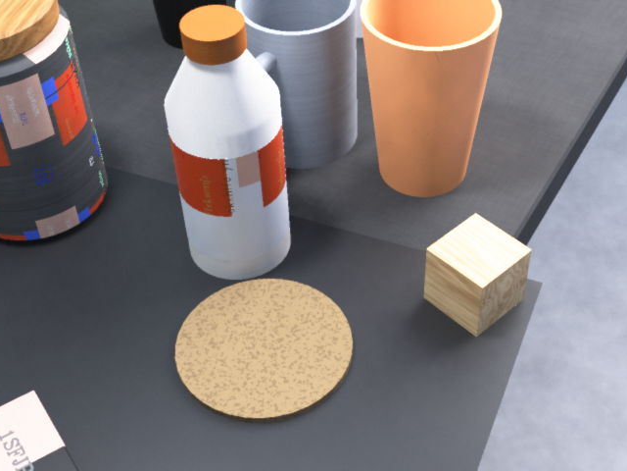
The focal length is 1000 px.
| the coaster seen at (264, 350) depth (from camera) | 19.7 inches |
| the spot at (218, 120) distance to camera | 18.4 inches |
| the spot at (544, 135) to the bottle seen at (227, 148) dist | 9.2 inches |
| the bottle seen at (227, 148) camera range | 18.8 inches |
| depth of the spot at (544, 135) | 24.3 inches |
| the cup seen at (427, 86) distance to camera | 20.3 inches |
